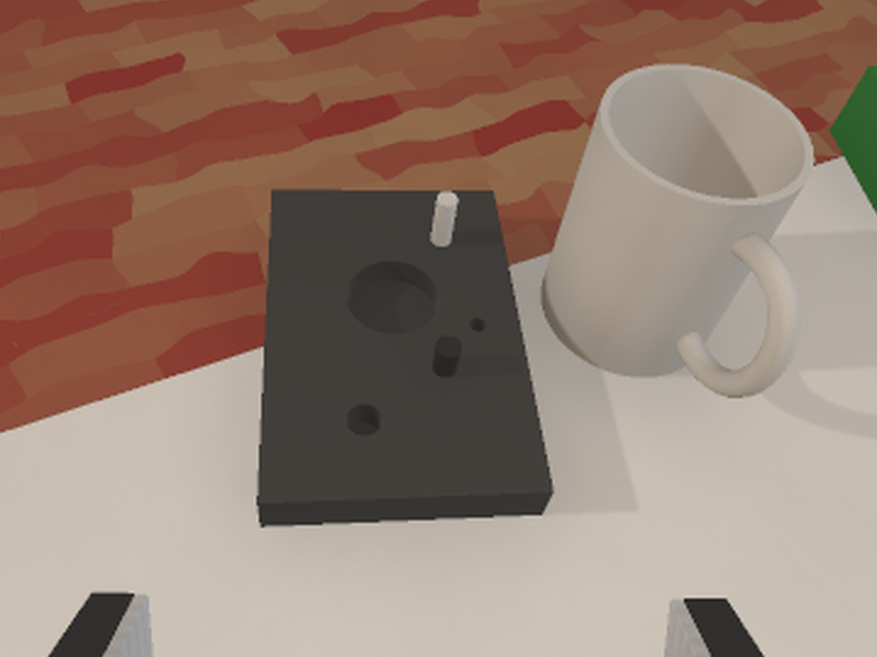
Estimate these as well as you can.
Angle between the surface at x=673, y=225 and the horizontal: 90°
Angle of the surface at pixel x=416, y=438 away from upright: 90°
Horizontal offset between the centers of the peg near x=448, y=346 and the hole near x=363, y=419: 4 cm
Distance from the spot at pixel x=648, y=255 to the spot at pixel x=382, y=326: 11 cm
